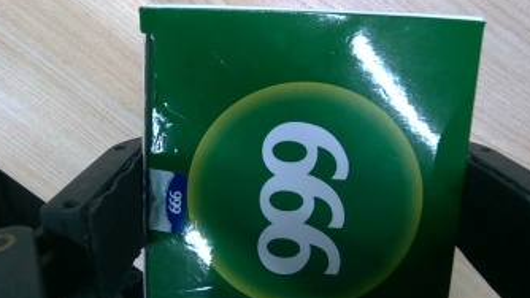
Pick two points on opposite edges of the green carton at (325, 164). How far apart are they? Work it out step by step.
Real size: about 7.2 cm
Endpoints: (146, 164), (465, 164)
Apparent size = 465 - 146 = 319 px
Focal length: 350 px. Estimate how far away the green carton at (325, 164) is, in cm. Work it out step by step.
Distance = focal length * real size / apparent size = 350 * 7.2 / 319 = 7.9 cm
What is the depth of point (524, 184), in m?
0.07
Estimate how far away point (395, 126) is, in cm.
7.5
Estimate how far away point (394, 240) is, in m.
0.08
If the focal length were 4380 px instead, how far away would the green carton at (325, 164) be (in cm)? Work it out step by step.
Distance = focal length * real size / apparent size = 4380 * 7.2 / 319 = 98.9 cm
